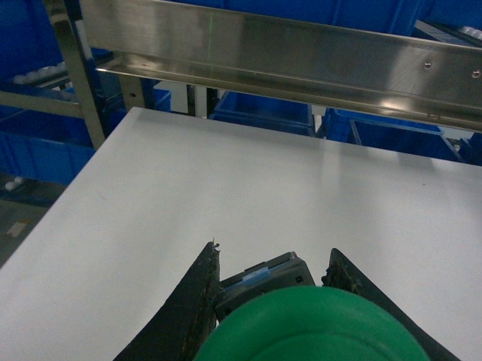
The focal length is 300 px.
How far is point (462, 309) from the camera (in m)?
0.311
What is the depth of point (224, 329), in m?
0.062
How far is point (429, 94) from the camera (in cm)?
39.3
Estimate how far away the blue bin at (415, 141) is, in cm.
103.1
